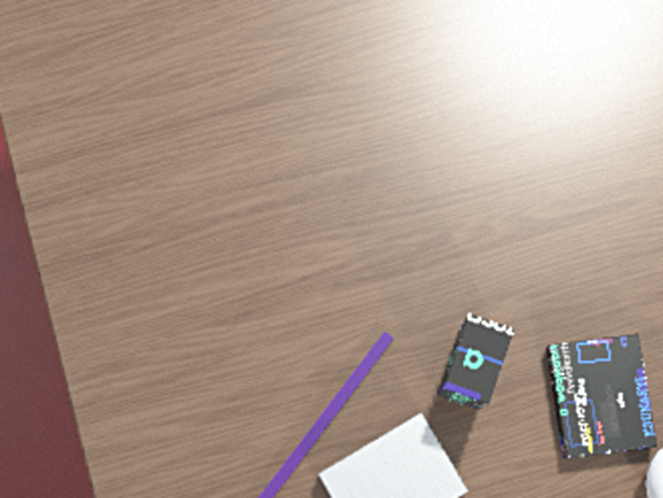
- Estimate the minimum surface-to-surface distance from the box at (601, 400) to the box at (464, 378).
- Approximately 32 millimetres.
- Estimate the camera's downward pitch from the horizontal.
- Approximately 79 deg.
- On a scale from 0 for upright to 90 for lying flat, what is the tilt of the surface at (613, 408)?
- Approximately 90 deg.
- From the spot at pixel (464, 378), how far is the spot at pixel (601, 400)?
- Approximately 116 millimetres.
